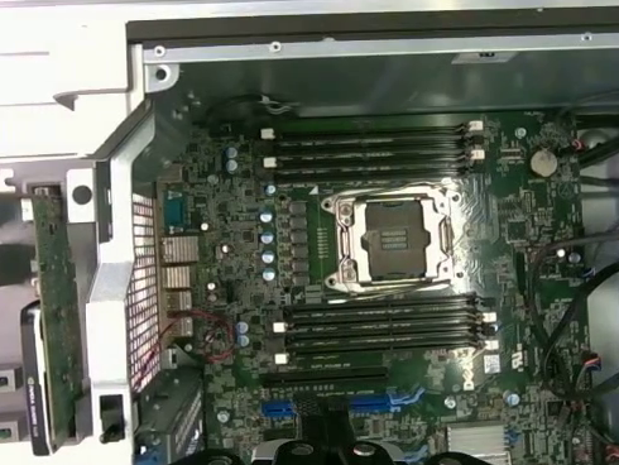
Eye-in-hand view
Of the point at (456, 47) and the open processor socket located at (387, 241), the one with the larger depth is the open processor socket located at (387, 241).
From the lens, the green motherboard located at (526, 236) is about 370mm away.
The point at (308, 221) sits 361mm from the camera.
From the open processor socket located at (387, 241) to the green motherboard located at (526, 236) it is 104mm.
The direct distance between the point at (80, 255) and the point at (238, 363) works out to 140mm.
From the lens, the point at (529, 176) is about 371mm away.
Seen from the camera, the point at (442, 177) lies at a depth of 365mm.
